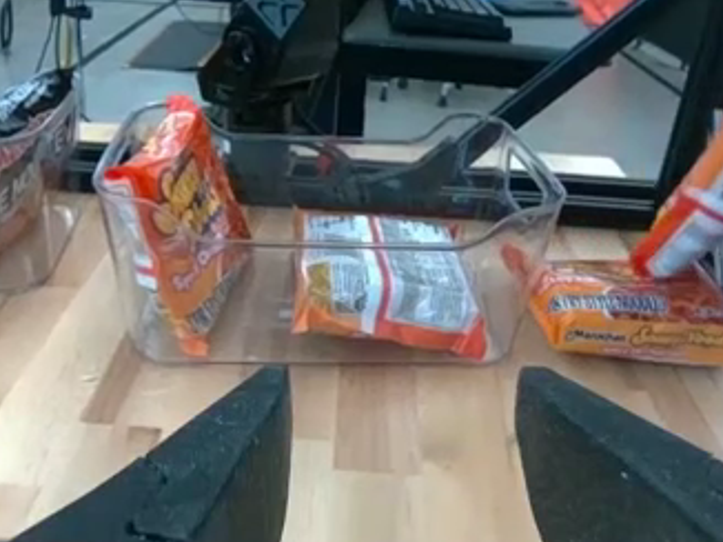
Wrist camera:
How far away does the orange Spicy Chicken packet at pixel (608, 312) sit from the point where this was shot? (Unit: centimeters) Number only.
41.6
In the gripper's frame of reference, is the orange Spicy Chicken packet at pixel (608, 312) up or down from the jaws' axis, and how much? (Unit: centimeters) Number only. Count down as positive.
10.9
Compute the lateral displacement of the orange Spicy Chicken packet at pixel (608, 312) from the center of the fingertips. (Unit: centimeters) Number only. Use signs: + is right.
14.4
